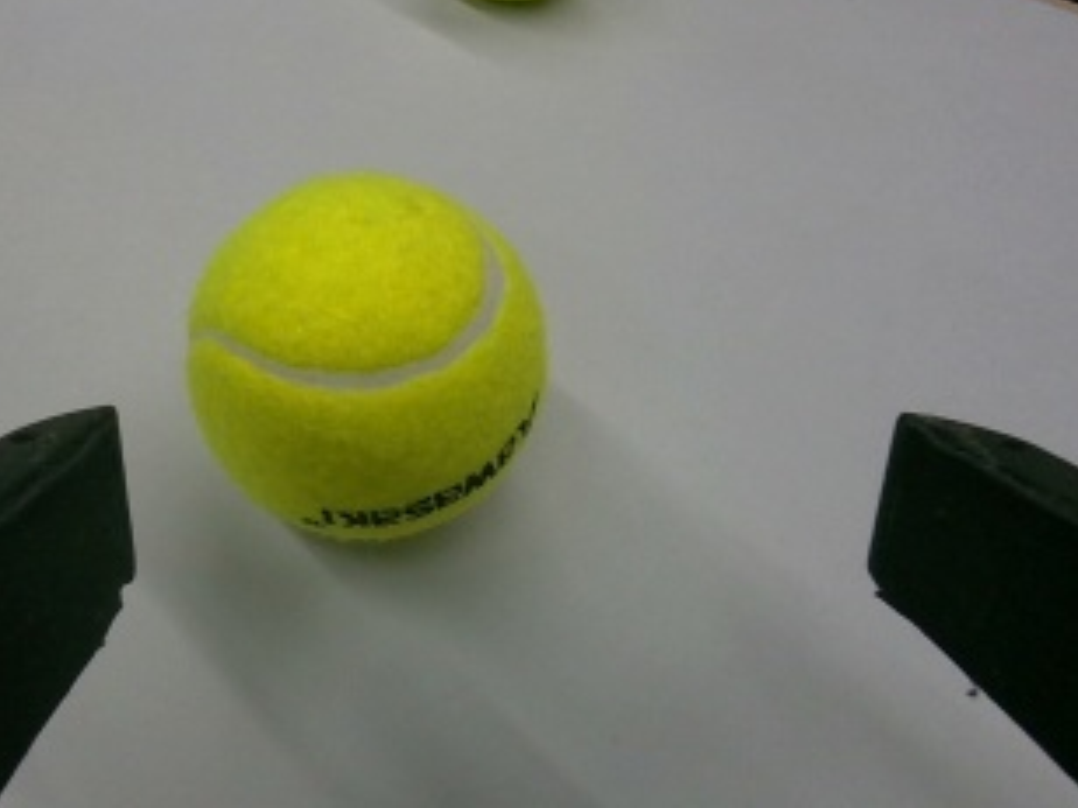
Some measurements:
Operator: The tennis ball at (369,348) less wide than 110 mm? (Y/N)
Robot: Y
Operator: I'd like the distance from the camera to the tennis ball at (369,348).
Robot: 111 mm
